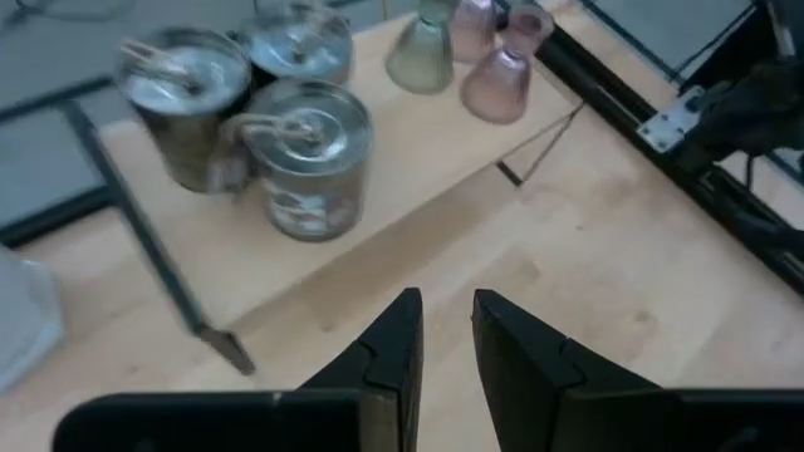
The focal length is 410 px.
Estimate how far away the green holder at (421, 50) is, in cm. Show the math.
True span ≈ 6.8 cm
Opposite edges: (405, 90), (446, 24)
Apparent span = sqrt((446 - 405)^2 + (90 - 24)^2) = 78 px
Depth = focal length * true span / apparent span = 410 * 6.8 / 78 = 35.7 cm
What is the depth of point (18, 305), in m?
0.34
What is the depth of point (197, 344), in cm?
39.4
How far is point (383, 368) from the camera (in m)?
0.07
